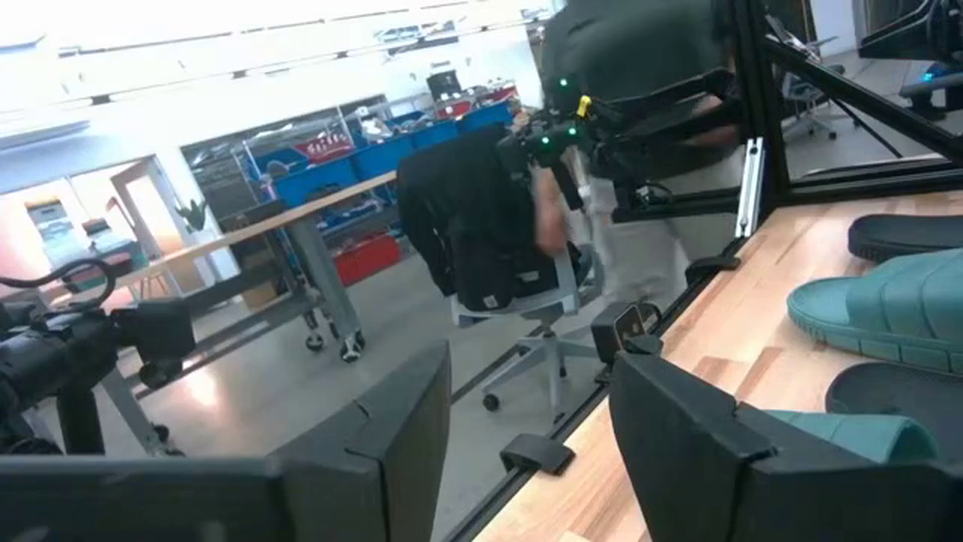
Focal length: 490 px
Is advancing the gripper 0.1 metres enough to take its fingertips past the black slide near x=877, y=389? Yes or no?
no
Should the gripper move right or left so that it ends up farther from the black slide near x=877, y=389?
left
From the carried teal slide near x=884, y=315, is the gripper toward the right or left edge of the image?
left
